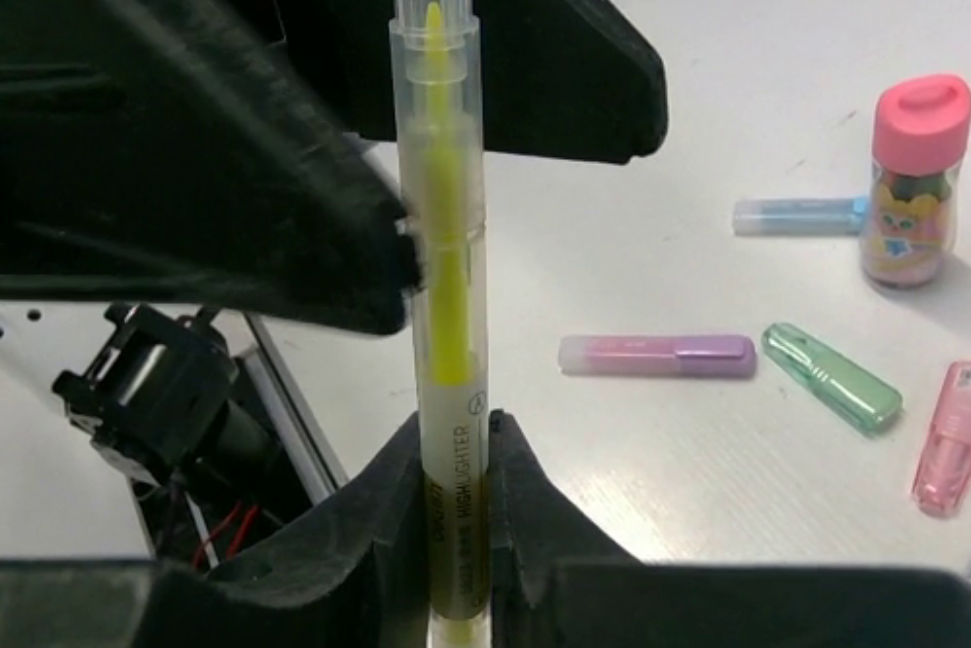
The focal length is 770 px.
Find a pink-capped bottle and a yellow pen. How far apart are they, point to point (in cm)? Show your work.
Pink-capped bottle: pixel (923, 123), depth ≈ 35.9 cm
Yellow pen: pixel (432, 32), depth ≈ 7.9 cm
Gap across the image ≈ 22.2 cm
Depth gap = 35.9 − 7.9 = 28.0 cm
Total distance = √(gap across the image² + depth gap²) = √(22.2² + 28.0²) = 35.7 cm
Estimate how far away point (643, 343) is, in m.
0.471
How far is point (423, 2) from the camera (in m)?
0.078
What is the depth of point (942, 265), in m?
0.435
